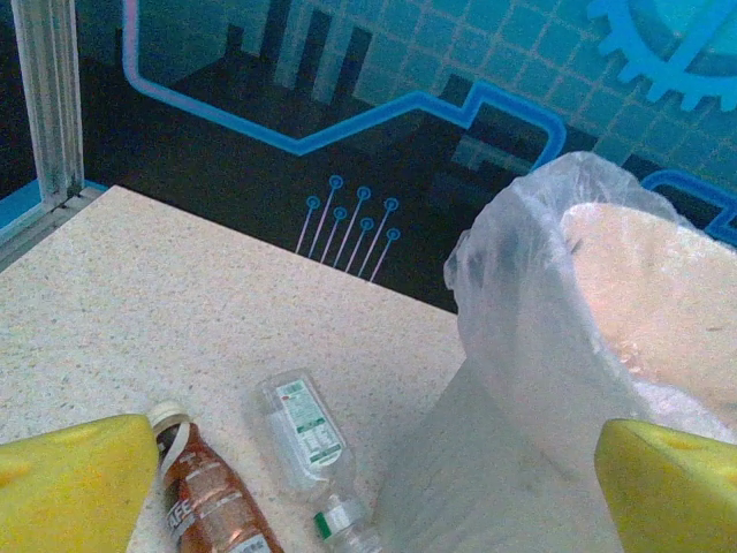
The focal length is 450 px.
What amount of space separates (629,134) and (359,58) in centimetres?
29.5

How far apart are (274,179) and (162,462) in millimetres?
345

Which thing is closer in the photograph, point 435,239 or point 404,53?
point 404,53

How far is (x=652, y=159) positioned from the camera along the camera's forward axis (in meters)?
0.481

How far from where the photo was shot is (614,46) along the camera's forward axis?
424 millimetres

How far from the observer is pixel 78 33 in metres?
0.487

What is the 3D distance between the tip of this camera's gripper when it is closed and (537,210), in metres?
0.155

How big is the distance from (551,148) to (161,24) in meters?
0.438

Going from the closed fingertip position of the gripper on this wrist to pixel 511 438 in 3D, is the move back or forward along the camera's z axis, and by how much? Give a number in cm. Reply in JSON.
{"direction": "forward", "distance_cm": 12.8}

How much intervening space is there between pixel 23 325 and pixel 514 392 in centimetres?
43.7

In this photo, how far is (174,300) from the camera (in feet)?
1.612

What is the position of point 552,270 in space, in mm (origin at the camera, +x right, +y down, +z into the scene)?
(81, -2, 197)

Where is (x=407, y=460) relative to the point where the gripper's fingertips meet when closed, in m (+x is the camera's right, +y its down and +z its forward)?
(0.030, 0.116, 0.272)

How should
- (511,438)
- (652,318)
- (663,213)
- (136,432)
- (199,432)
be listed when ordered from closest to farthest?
(136,432) → (511,438) → (663,213) → (652,318) → (199,432)

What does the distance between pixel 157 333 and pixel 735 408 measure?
501 mm

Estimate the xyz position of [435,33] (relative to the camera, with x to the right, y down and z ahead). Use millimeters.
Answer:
(67, -238, 439)

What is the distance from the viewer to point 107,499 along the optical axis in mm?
79

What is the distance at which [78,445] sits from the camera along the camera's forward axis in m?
0.076

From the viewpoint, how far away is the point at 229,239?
0.594m

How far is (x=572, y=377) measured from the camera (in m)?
0.171

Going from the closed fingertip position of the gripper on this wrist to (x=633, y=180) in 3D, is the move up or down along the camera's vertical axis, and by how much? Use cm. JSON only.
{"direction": "up", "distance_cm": 9.8}

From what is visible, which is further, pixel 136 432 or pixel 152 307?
pixel 152 307

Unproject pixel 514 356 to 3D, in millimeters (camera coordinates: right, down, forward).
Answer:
(68, 37, 208)

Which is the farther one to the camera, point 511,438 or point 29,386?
point 29,386

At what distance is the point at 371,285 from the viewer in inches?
24.80

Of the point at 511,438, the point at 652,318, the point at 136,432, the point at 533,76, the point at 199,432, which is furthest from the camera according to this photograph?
the point at 533,76

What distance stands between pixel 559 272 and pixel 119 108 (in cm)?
54.7
